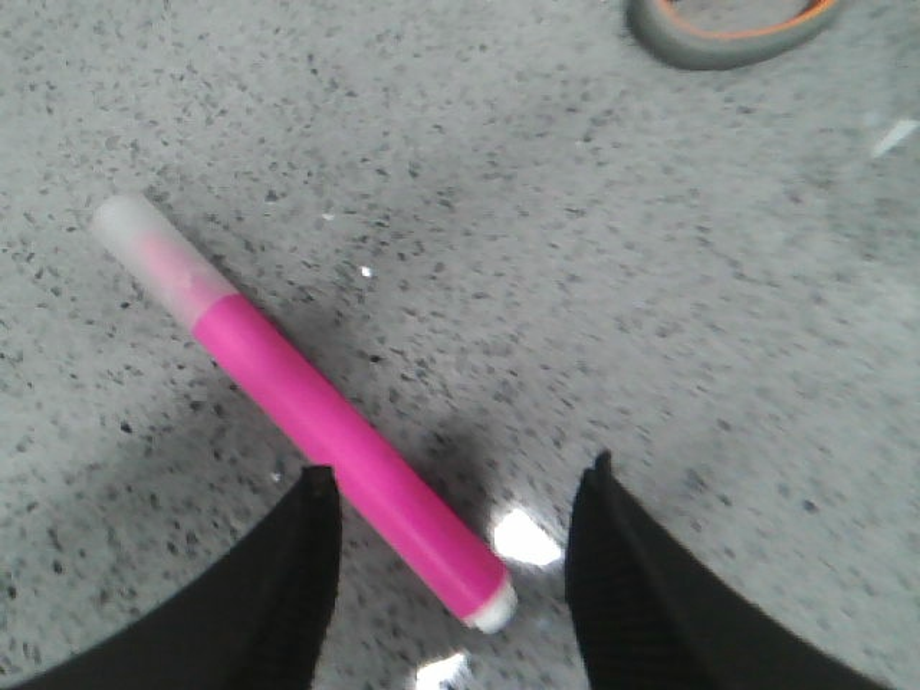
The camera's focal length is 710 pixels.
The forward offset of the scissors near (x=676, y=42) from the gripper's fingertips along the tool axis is 11.4 cm.
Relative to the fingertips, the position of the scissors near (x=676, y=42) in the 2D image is higher.
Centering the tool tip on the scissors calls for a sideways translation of 6.2 cm to the right.
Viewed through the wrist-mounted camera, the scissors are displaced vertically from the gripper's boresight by 7.3 cm up.
